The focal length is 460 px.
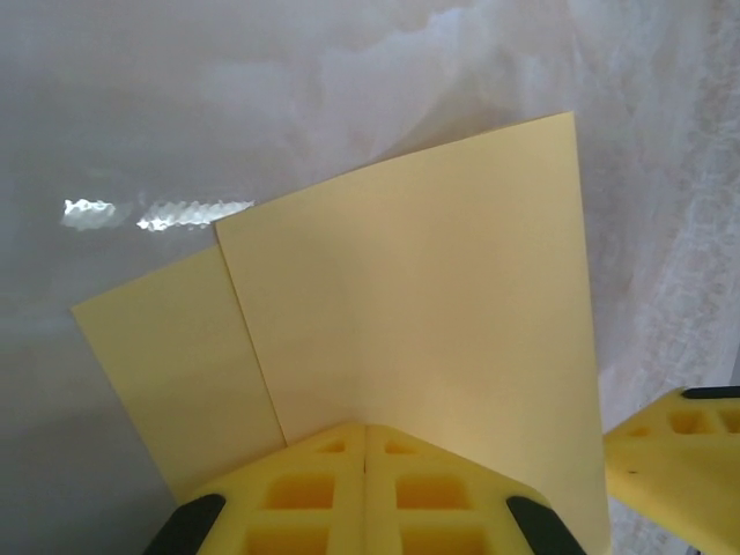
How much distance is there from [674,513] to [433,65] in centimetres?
13.1

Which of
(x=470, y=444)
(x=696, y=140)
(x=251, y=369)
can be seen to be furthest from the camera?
(x=696, y=140)

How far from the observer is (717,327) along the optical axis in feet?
1.196

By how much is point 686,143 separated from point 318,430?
221 mm

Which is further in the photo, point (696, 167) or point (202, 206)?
point (696, 167)

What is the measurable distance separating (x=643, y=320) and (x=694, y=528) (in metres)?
0.118

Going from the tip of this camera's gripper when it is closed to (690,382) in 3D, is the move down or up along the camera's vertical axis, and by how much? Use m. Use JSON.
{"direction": "down", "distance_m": 0.041}

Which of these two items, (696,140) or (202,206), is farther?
(696,140)

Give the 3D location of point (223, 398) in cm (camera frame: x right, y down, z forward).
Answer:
(-2.2, 1.8, 7.1)

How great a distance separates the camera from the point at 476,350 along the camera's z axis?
9.9 centimetres

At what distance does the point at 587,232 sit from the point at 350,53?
0.371ft

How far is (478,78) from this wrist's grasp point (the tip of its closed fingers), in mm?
82

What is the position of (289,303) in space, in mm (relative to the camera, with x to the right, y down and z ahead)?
(-12, 4, 74)

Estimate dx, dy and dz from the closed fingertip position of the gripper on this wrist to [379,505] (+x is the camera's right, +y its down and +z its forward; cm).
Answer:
(0.2, -0.4, -3.2)

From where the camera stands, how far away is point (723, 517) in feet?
0.380

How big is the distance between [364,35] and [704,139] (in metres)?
0.233

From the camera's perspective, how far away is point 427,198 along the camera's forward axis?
3.34 inches

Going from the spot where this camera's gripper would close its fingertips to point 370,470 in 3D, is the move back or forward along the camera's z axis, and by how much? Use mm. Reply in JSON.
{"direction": "back", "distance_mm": 22}

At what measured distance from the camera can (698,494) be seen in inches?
4.58

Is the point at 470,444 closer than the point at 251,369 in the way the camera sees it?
No

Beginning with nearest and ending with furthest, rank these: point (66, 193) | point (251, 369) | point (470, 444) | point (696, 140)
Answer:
point (66, 193), point (251, 369), point (470, 444), point (696, 140)

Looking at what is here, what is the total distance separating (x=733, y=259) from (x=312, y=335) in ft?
1.330

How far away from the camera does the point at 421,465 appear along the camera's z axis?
73 mm

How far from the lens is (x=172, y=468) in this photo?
68 mm

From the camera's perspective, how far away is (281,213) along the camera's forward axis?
0.071 m

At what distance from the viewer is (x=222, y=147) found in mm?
63

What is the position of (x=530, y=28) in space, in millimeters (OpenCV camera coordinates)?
(40, -60, 106)
